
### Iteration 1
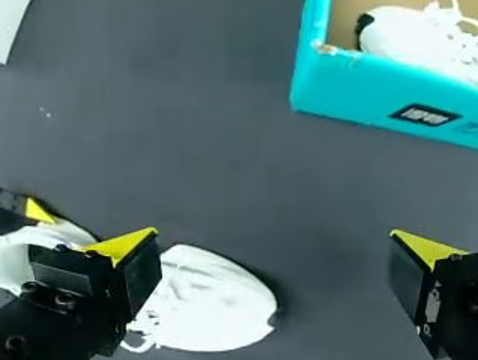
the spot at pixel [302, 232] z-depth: 33cm

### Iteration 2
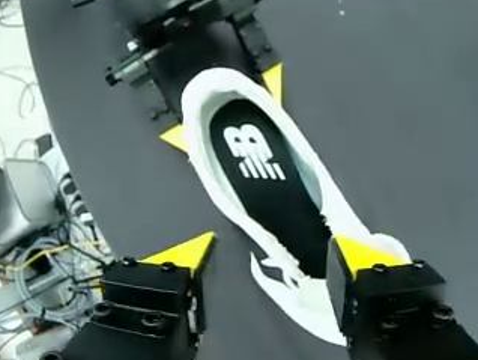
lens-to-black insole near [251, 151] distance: 27cm
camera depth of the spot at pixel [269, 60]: 26cm
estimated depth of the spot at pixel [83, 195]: 33cm
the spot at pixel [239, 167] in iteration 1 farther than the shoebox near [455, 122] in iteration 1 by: 8cm
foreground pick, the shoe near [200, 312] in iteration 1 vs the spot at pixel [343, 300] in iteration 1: The shoe near [200, 312] in iteration 1
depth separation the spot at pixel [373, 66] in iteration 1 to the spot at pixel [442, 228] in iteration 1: 14cm
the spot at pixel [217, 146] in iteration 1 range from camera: 34cm
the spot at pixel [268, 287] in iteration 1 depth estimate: 33cm
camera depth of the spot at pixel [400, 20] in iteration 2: 29cm
